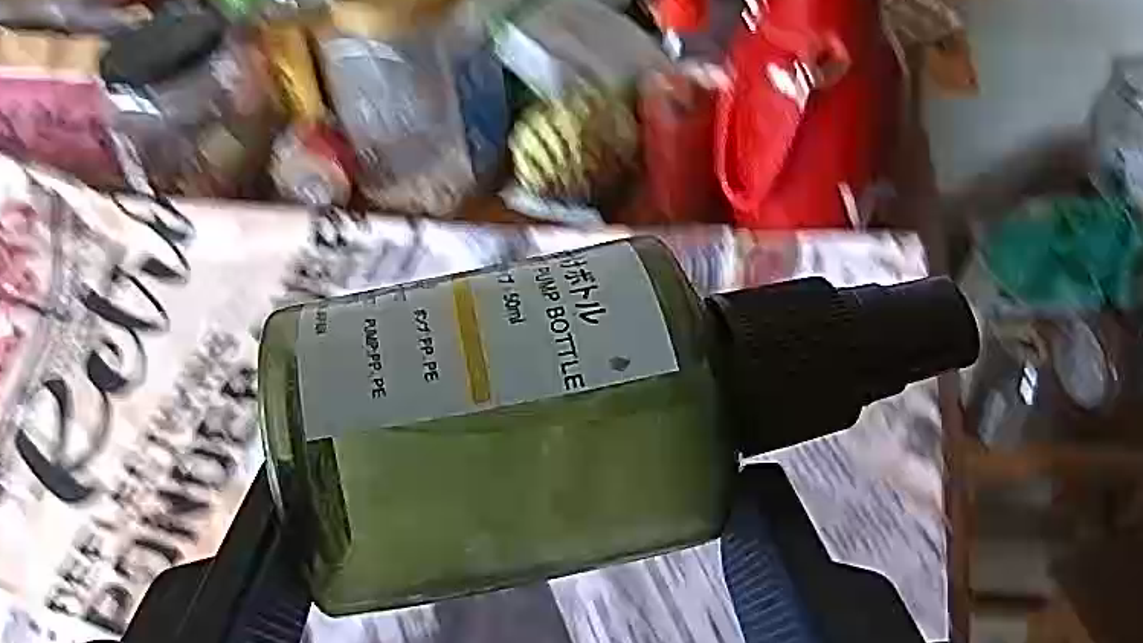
Please work out how wide the green bottle at (525, 419) is.
Answer:
roughly 1.5 inches
What's the distance from my viewpoint to the green bottle at (525, 419)?
Answer:
Somewhere near 4.0 inches.
In this picture, how far from the camera is the red jug at (806, 116)?
Answer:
Its depth is about 18.2 inches.
